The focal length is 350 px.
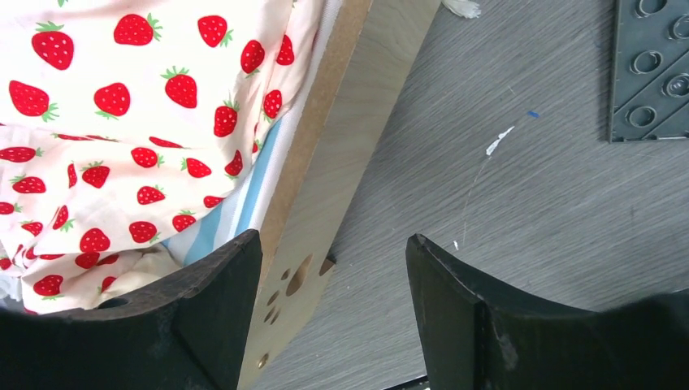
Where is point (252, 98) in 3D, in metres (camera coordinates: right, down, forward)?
(-0.049, -0.056, 0.194)

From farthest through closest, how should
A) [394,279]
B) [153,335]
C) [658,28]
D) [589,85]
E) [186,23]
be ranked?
1. [394,279]
2. [589,85]
3. [658,28]
4. [186,23]
5. [153,335]

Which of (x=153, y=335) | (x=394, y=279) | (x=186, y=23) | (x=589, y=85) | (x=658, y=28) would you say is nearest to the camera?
(x=153, y=335)

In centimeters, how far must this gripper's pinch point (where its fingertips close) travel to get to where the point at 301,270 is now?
8.9

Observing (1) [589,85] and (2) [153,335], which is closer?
(2) [153,335]

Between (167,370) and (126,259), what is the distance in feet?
0.708

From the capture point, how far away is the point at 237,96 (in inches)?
7.27

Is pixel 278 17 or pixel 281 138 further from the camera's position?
pixel 281 138

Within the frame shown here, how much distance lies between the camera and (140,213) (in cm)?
22.9

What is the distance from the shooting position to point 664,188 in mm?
229

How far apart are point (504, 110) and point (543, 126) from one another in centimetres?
2.8

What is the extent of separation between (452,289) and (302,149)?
0.305 feet

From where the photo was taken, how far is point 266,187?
222mm

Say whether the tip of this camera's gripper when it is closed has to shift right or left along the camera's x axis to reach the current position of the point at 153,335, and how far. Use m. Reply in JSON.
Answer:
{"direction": "left", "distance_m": 0.031}

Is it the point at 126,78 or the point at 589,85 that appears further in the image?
the point at 589,85

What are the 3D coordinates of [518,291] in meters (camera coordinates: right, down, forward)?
(0.044, 0.023, 0.087)

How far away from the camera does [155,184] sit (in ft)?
0.735

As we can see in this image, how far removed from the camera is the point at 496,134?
0.261 meters

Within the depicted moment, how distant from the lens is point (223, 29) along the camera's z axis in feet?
0.560

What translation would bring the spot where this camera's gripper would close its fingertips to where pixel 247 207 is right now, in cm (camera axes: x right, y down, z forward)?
(-5.8, -1.3, 8.2)

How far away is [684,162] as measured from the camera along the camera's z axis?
8.77 inches

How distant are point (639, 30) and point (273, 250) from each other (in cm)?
24.9

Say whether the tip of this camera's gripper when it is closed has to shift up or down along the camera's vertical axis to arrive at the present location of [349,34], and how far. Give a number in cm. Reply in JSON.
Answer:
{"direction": "up", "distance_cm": 8.3}

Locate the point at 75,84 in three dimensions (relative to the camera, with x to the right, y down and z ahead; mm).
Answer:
(-124, -54, 163)

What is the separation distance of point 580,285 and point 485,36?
0.197 metres

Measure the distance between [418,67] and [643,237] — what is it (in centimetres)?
19.9

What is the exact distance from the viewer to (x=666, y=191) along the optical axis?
229 mm
